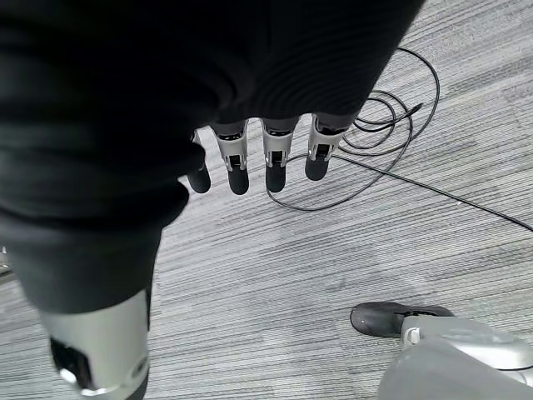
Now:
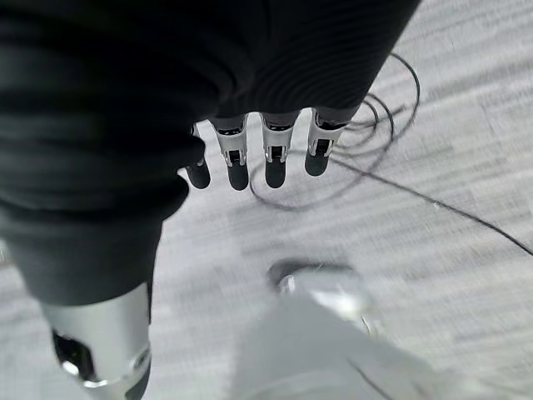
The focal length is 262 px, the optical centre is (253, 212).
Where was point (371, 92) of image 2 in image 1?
[387, 91]
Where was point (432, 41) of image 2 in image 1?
[451, 35]
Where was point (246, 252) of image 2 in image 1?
[264, 254]
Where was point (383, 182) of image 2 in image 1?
[403, 181]
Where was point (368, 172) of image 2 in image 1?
[387, 171]
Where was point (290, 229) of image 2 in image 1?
[307, 230]
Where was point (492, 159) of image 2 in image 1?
[520, 153]
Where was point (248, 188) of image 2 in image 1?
[265, 191]
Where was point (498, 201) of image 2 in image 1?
[527, 197]
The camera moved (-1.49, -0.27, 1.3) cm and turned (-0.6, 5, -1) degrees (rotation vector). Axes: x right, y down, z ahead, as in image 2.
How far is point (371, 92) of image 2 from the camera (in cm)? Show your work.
Same point in image 1: (387, 91)
Lens distortion: small
With the camera's turn undone = (387, 91) rotated by (0.6, -5, 1) degrees = (362, 95)
Parallax in x = 362 − 371 = -9 px, too small to triangulate
Depth by eye ≈ 62.6 cm
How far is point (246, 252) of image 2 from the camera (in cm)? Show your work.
Same point in image 1: (264, 254)
Lens distortion: small
With the camera's turn undone = (264, 254) rotated by (0.6, -5, 1) degrees = (240, 251)
Parallax in x = 240 − 246 = -6 px, too small to triangulate
Depth by eye ≈ 67.0 cm
